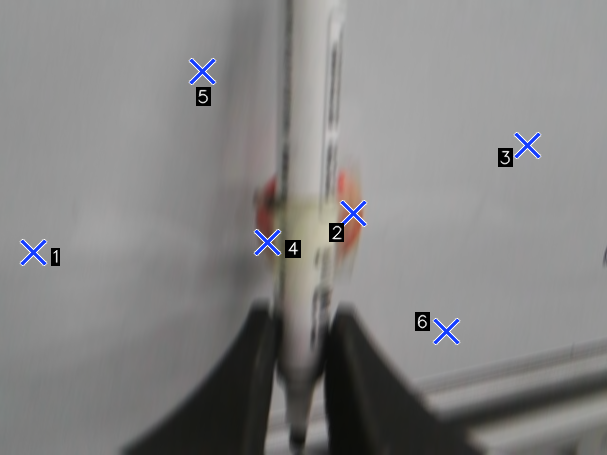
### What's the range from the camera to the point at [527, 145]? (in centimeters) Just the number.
18.0

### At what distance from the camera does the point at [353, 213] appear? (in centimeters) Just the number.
12.1

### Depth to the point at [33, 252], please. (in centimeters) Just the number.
13.3

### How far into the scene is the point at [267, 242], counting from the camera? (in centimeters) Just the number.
11.4

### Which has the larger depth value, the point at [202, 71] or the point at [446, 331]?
point at [446, 331]

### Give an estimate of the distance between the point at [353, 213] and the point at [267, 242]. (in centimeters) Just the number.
2.4

